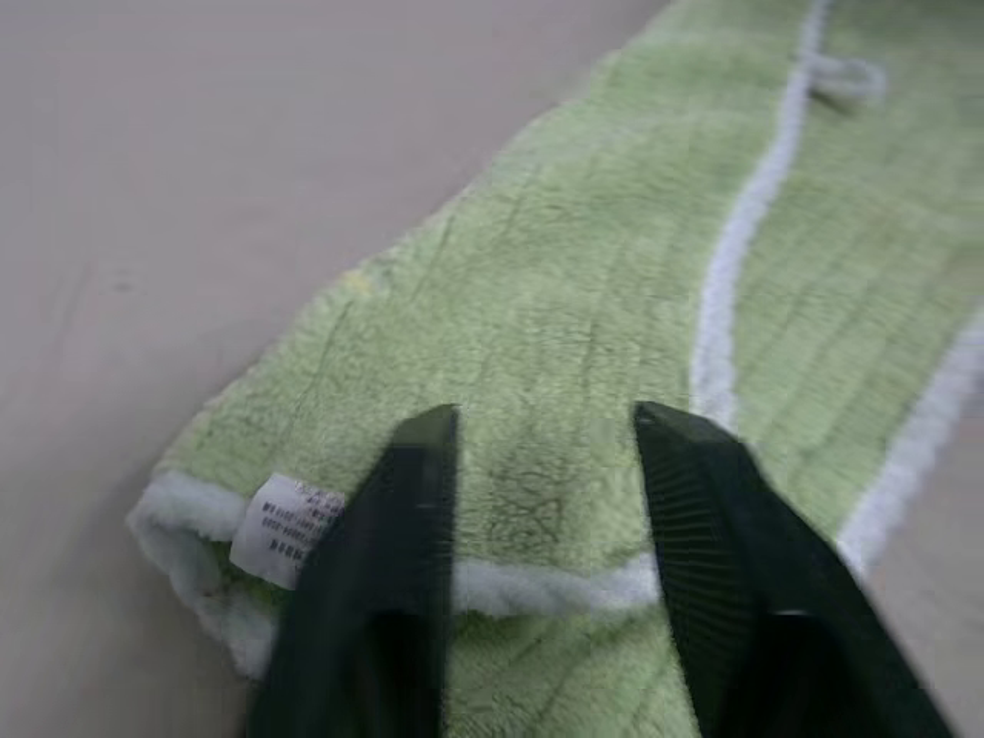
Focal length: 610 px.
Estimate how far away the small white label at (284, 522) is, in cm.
10.4
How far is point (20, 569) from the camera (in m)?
0.116
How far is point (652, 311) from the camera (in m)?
0.141
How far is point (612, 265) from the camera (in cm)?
14.6
